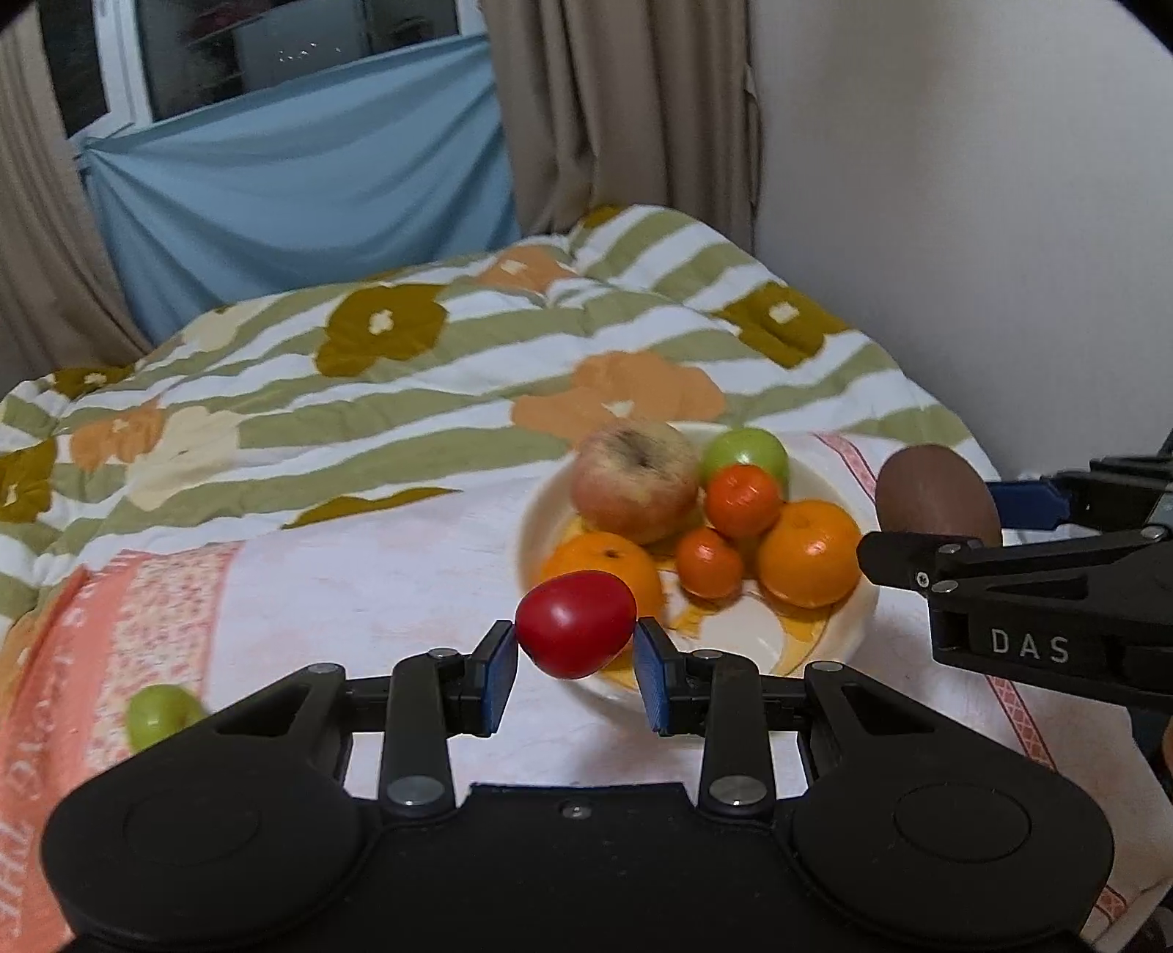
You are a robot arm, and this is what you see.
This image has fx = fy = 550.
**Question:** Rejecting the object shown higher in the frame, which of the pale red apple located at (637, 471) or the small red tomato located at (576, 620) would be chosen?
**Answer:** The small red tomato

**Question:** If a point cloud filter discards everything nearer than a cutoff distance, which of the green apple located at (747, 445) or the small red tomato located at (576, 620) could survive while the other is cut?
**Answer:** The green apple

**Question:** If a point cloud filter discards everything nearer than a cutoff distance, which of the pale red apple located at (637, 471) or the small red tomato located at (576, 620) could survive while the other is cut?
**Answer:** The pale red apple

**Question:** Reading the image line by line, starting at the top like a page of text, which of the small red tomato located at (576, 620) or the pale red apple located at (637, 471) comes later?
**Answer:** The small red tomato

